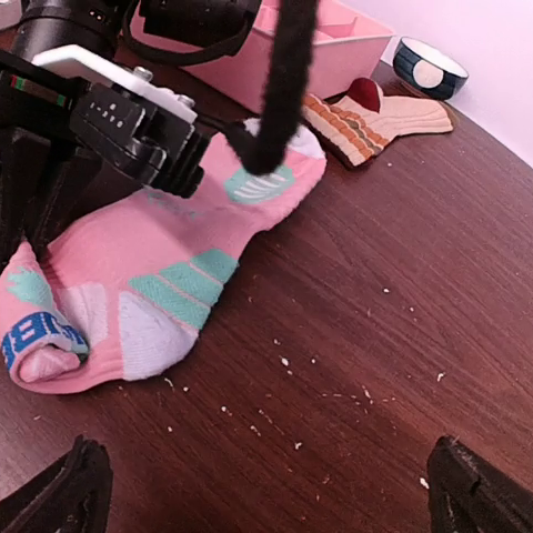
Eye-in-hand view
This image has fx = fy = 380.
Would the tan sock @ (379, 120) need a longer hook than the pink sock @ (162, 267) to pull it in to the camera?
yes
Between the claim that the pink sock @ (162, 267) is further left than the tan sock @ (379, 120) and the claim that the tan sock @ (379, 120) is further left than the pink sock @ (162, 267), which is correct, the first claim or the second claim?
the first claim
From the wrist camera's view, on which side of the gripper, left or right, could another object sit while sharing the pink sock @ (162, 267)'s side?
left
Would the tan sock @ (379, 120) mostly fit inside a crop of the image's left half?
no
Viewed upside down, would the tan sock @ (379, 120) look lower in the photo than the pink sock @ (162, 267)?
yes
